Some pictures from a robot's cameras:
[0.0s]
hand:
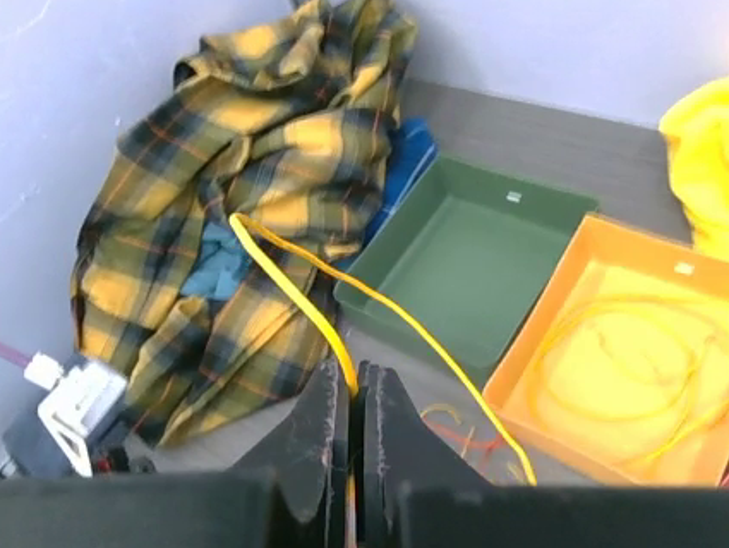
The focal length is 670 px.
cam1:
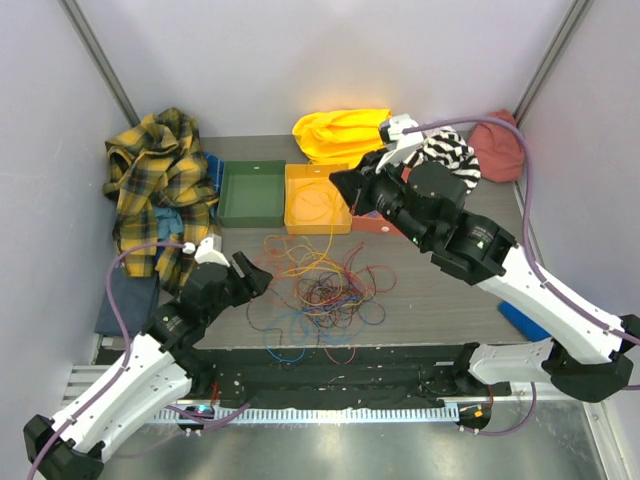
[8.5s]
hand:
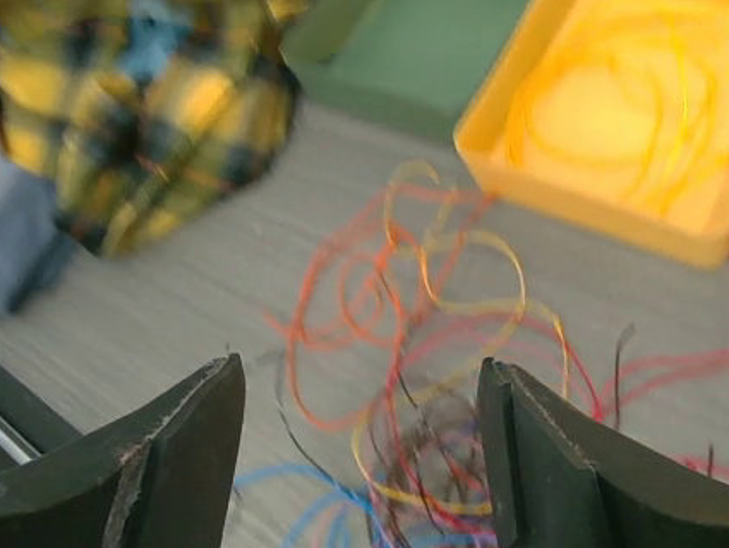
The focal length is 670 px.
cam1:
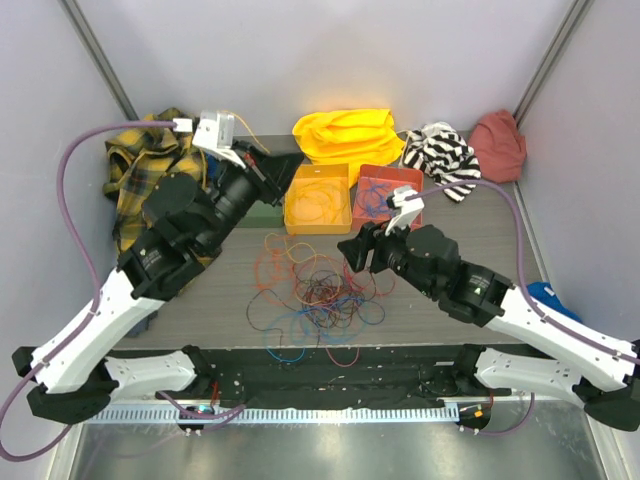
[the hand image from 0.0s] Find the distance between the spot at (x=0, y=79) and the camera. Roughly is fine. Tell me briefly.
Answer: Roughly 653mm.
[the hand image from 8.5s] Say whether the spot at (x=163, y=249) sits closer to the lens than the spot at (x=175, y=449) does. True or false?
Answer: false
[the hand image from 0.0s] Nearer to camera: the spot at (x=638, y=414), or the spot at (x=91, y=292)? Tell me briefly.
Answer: The spot at (x=638, y=414), it seems.
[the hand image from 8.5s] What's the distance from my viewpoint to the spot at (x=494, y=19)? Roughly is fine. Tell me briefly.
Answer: Roughly 563mm.
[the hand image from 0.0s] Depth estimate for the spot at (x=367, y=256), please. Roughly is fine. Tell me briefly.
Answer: Around 677mm.
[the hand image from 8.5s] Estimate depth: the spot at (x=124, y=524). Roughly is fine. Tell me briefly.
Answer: The camera is 80mm from the spot at (x=124, y=524).
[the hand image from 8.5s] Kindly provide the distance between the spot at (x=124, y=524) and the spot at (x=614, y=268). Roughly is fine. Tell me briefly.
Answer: I'd say 405mm.
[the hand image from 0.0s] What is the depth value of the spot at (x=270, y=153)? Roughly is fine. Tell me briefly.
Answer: Close to 672mm.
